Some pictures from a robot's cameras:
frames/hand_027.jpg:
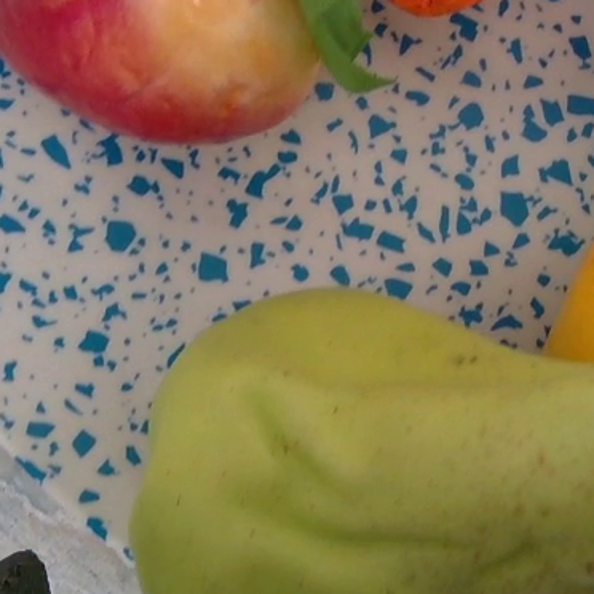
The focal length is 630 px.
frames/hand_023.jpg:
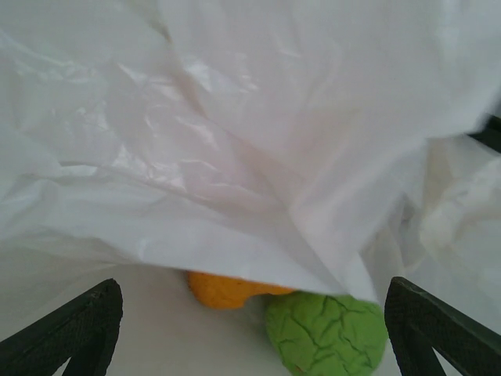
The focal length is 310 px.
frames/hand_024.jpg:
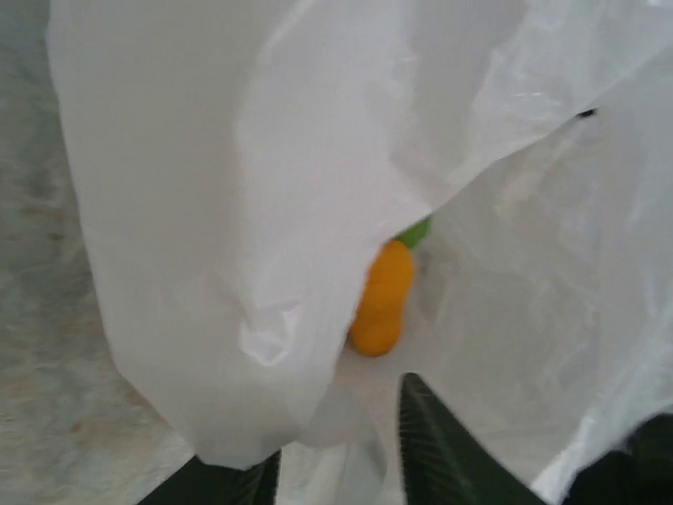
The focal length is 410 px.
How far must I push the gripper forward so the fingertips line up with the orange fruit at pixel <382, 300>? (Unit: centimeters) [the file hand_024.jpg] 16.7
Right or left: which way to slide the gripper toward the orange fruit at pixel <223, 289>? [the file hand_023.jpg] left
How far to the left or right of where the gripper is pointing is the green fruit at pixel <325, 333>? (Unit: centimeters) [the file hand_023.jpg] right by 3.9
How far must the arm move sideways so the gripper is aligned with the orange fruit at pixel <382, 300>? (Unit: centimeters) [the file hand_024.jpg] right by 3.0
